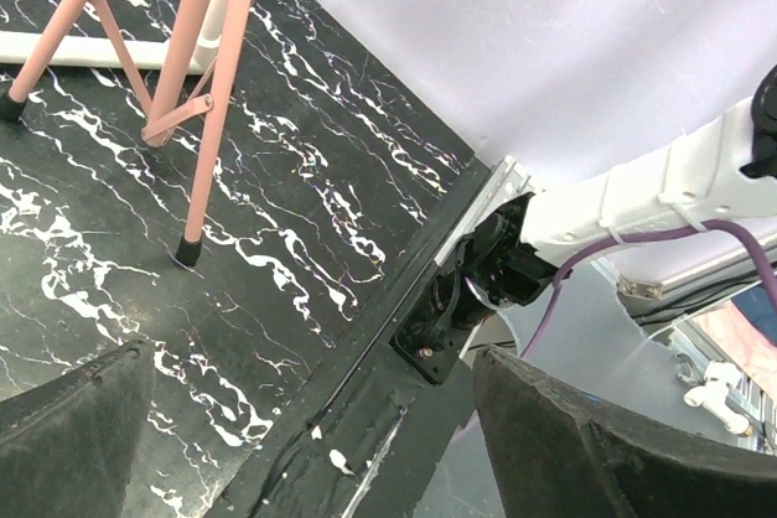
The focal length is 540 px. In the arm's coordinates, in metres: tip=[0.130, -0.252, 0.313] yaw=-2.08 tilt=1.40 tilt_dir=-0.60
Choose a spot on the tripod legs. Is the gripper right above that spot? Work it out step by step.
Tripod legs: pixel (207, 124)
Spot straight below the gripper: (130, 491)
Error right in the image ≈ -0.007 m (as if seen from straight overhead; perspective puts the point's pixel right of the landing spot)
Error up in the image ≈ 0.230 m
Image right, in the arm's axes = (cos(yaw), sin(yaw)) = (cos(-2.08), sin(-2.08)) = (-0.487, -0.873)
Image up, in the arm's axes = (-sin(yaw), cos(yaw)) = (0.873, -0.487)
Move = error right · image right + error up · image up = -0.007 · (-0.487, -0.873) + 0.230 · (0.873, -0.487) = (0.204, -0.106) m
Target = tip + move = (0.130, -0.252) + (0.204, -0.106) = (0.334, -0.358) m
Length of the move = √(0.204² + (-0.106)²) = 0.230 m
Lined up (within 0.02 m)? 0.230 ≥ 0.02, so no
